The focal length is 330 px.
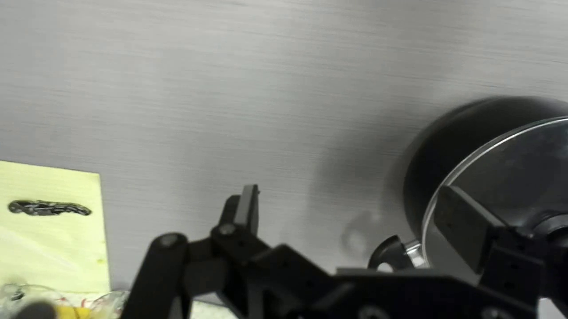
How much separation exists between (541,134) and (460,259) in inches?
6.45

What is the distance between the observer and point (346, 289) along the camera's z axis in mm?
81

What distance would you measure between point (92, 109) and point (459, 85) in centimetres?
47.8

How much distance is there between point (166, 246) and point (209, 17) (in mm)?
344

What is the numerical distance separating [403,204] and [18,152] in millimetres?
566

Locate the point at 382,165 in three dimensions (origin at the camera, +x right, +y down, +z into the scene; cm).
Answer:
(13.6, 0.6, 45.9)

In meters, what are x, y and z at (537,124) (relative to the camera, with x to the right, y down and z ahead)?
(0.237, -0.035, 0.307)

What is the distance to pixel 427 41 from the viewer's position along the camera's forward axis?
15.18 inches

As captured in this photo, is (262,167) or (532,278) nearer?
(532,278)

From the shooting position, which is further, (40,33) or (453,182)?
(40,33)

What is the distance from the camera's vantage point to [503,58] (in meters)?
0.391

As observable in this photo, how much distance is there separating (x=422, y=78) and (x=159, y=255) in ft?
1.286

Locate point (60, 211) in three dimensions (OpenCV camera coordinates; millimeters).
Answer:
(-349, 79, 506)

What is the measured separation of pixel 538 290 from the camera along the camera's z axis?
0.084m

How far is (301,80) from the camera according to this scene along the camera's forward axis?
411mm

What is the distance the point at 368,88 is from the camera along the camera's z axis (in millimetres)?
412

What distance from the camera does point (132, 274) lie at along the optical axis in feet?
1.861

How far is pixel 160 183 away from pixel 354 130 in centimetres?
29.2

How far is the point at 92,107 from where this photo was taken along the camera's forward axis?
436 mm

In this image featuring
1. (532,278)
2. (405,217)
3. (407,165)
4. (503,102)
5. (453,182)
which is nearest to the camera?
(532,278)

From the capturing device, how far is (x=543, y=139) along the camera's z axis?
0.315 meters

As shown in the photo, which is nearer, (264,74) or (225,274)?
(225,274)

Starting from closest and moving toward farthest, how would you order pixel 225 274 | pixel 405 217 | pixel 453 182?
1. pixel 225 274
2. pixel 453 182
3. pixel 405 217
